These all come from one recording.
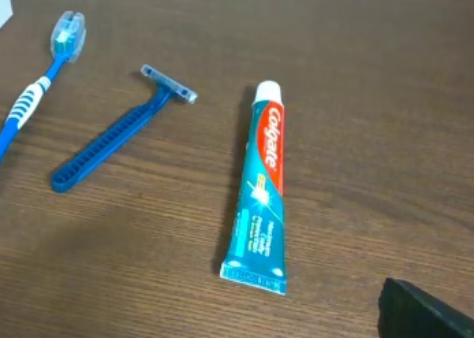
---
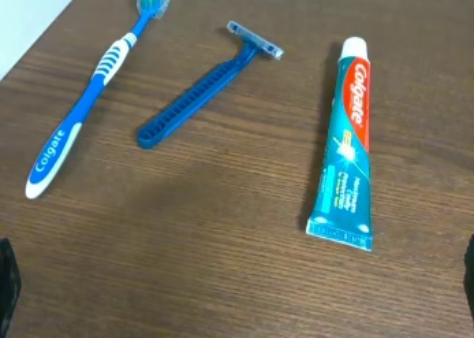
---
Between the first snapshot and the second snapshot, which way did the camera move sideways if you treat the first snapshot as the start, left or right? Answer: left
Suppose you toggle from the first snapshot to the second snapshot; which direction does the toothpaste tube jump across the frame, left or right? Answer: right
